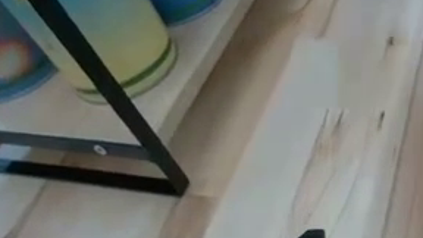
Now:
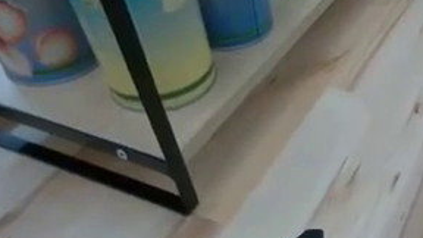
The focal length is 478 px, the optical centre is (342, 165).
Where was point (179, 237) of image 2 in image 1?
[177, 219]
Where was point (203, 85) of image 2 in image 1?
[165, 64]
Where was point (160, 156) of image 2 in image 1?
[137, 143]
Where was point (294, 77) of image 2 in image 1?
[261, 37]
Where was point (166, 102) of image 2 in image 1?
[131, 88]
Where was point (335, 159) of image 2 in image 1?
[317, 109]
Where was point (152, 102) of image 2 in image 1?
[113, 91]
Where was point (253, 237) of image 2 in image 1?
[250, 204]
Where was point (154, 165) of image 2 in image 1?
[135, 153]
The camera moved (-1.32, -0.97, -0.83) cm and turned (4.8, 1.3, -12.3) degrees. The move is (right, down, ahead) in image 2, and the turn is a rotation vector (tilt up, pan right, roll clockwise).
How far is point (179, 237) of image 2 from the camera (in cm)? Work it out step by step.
Same point in image 1: (177, 219)
Lens distortion: small
With the camera's turn undone = (177, 219) rotated by (-4.8, -1.3, 12.3) degrees = (151, 222)
Disparity in x = 151 − 179 = -28 px
Pixels from centre = 151 − 342 = -191 px
Depth = (focal length × move right − pixels from centre × move ahead) ÷ disparity = (478 × (-1.32) − (-191) × (-0.83)) ÷ (-28) = (-630.96 − 158.53) ÷ (-28) = -789.49 ÷ (-28) = 28.2 cm
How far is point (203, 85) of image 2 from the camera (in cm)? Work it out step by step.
Same point in image 1: (165, 64)
Lens distortion: small
With the camera's turn undone = (165, 64) rotated by (-4.8, -1.3, 12.3) degrees = (177, 68)
Disparity in x = 177 − 203 = -26 px
Pixels from centre = 177 − 342 = -165 px
Depth = (focal length × move right − pixels from centre × move ahead) ÷ disparity = (478 × (-1.32) − (-165) × (-0.83)) ÷ (-26) = (-630.96 − 136.95) ÷ (-26) = -767.91 ÷ (-26) = 29.5 cm
